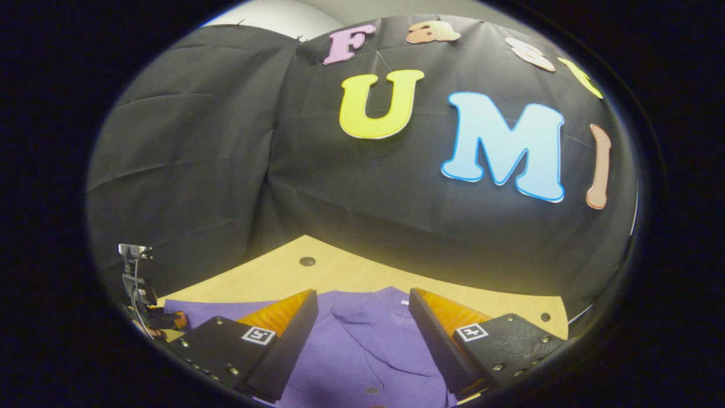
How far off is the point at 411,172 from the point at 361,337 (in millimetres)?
490

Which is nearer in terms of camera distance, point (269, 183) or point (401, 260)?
point (401, 260)

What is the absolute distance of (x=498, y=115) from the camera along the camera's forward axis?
35.1cm

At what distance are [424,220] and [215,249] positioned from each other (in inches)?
42.97

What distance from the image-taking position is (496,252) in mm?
412

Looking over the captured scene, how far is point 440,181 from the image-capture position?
0.48 metres

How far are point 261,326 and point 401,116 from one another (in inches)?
24.16

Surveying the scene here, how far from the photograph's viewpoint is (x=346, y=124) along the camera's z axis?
0.61m

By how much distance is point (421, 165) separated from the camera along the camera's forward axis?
19.80 inches

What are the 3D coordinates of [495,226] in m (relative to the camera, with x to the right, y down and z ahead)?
(0.358, 0.066, 0.406)

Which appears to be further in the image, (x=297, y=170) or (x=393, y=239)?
(x=297, y=170)

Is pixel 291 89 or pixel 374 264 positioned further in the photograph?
pixel 291 89

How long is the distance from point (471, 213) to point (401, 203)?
208 millimetres

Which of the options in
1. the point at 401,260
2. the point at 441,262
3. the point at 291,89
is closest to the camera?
the point at 441,262

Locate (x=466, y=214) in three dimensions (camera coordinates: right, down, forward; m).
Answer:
(0.283, 0.030, 0.447)

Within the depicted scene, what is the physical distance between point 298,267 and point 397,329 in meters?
0.37

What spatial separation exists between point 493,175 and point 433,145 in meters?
0.19

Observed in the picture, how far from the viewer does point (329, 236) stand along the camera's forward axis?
0.71m

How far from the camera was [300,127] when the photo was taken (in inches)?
28.15

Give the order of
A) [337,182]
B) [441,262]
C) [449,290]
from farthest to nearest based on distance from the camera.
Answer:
1. [337,182]
2. [441,262]
3. [449,290]

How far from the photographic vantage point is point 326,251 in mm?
643

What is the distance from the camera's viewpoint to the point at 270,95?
2.442ft

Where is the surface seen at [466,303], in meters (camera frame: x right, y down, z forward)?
(0.290, 0.311, 0.390)
